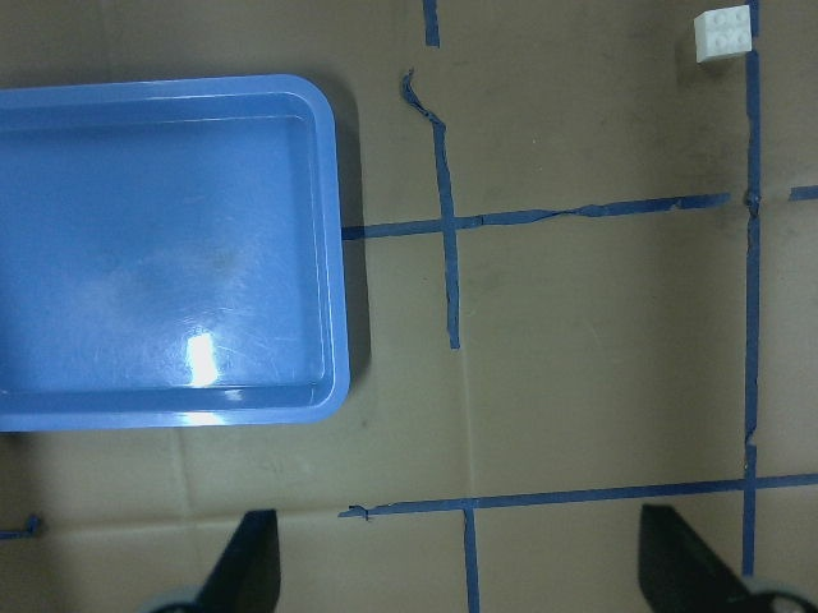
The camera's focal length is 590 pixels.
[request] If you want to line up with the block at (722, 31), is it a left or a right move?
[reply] I'd say right.
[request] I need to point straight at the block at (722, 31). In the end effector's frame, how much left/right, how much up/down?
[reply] You'd move 210 mm right and 225 mm up.
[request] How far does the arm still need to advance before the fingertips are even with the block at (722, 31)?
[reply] Approximately 291 mm.
